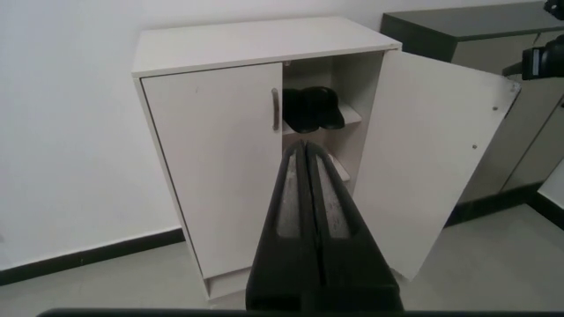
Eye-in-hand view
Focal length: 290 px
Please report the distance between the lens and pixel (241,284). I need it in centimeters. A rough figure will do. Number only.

104

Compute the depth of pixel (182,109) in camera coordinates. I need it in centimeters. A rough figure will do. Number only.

54

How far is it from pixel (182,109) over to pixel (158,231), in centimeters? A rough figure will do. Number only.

73

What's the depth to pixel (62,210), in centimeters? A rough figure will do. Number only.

92

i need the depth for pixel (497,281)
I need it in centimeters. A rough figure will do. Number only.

111

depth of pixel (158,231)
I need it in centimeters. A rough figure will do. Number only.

111

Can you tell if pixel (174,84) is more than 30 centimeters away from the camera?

Yes

